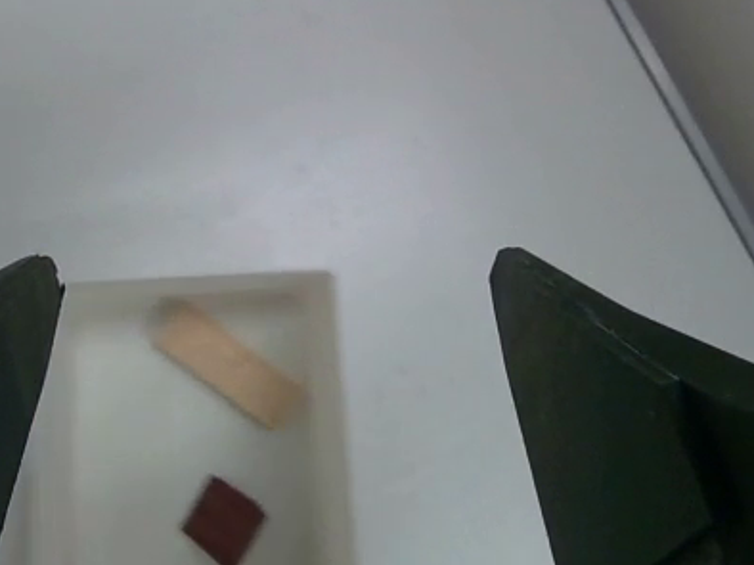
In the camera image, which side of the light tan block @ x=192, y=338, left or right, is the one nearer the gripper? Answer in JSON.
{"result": "right"}
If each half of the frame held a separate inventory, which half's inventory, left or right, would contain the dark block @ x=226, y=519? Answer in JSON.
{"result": "left"}
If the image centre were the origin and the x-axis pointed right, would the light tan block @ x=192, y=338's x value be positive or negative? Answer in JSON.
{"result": "negative"}
